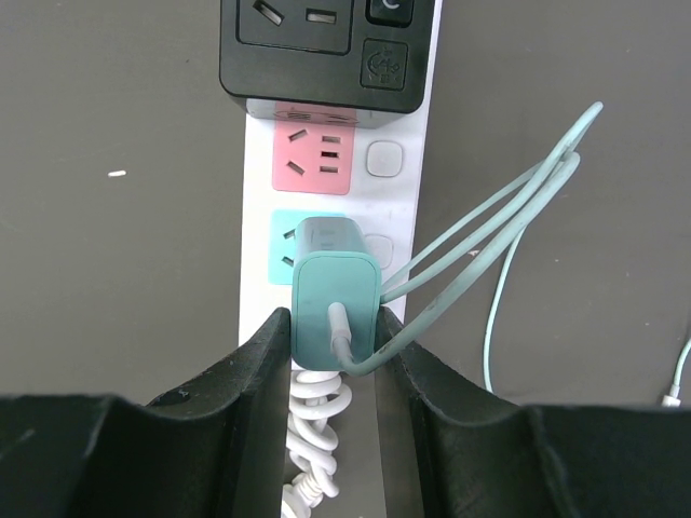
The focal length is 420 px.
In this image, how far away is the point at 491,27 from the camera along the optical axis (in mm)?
208

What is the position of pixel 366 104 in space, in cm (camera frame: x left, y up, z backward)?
(-0.6, 4.6, -12.2)

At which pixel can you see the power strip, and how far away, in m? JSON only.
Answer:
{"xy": [257, 183], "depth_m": 0.181}

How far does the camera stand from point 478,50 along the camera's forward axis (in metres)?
0.209

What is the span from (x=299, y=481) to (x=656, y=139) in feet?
0.915

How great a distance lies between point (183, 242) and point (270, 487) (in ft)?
0.464

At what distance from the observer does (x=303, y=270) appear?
129 millimetres

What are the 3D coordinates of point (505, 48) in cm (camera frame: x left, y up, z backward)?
(-8.1, 10.8, -21.1)

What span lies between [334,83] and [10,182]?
0.559 feet

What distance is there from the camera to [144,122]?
196 millimetres

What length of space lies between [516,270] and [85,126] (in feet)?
0.763

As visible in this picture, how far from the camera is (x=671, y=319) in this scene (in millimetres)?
265

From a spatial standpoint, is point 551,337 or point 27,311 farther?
point 551,337

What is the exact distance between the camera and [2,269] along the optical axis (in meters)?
0.202

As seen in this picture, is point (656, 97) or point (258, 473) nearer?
point (258, 473)

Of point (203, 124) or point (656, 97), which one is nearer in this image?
point (203, 124)

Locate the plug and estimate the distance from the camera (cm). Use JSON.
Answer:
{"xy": [336, 283], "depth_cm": 13.1}

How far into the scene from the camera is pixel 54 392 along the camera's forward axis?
22.0cm

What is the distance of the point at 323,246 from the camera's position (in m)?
0.132
